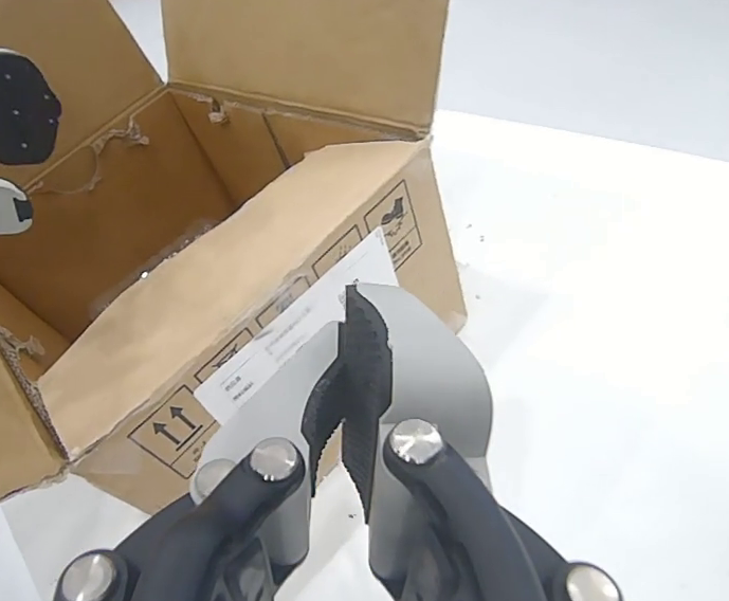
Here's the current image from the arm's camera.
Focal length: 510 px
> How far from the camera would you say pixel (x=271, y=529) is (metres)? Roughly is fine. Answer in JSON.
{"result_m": 0.08}
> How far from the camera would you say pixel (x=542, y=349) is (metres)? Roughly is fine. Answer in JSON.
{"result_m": 0.36}
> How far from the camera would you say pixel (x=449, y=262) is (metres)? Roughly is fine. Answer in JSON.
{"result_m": 0.33}
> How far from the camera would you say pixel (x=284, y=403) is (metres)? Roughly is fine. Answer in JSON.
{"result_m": 0.10}
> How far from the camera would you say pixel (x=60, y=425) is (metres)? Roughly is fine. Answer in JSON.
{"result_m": 0.22}
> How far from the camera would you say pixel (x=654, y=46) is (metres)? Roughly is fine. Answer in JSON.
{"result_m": 1.62}
